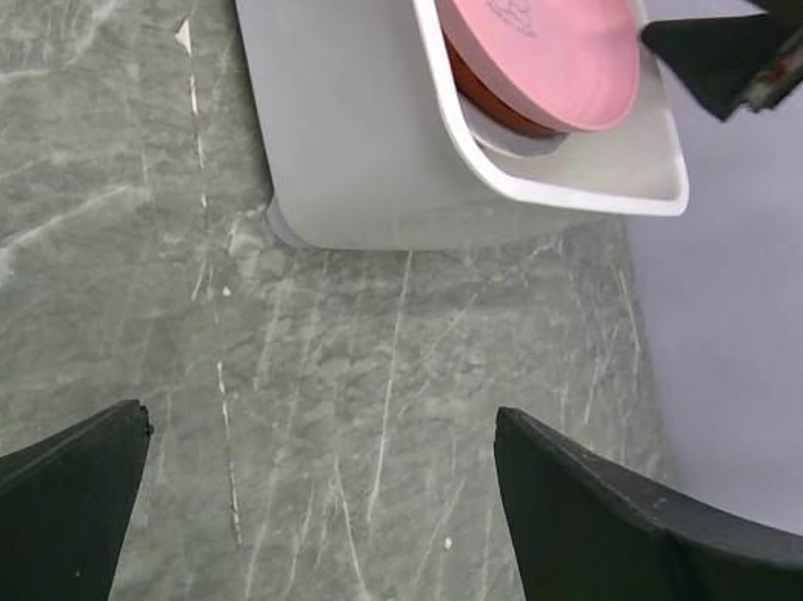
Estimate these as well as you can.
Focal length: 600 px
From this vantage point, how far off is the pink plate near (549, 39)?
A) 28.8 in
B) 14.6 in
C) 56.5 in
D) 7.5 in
B) 14.6 in

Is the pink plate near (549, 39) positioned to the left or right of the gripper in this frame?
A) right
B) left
A) right

